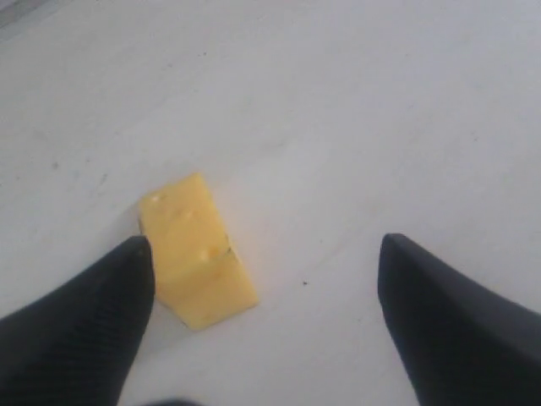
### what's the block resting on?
The block is resting on a flat, pale surface.

### Which of the two, the spot at column 132, row 263 or the spot at column 288, row 146, is further from the camera?
Farther: the spot at column 288, row 146

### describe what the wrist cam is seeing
A blurry view of a yellow rectangular block on a pale surface with some small dark specks, with dark gripper fingers at the lower left and right.

### From the camera, how far is the spot at column 36, row 207 (mm)?
Around 220 mm.

### The yellow sponge @ column 194, row 254 or the spot at column 347, row 338: which one is nearer the camera?
That's the yellow sponge @ column 194, row 254.

### depth of the spot at column 216, row 84
Use mm.
The spot at column 216, row 84 sits about 236 mm away.

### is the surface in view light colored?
Yes, it's whitish grey.

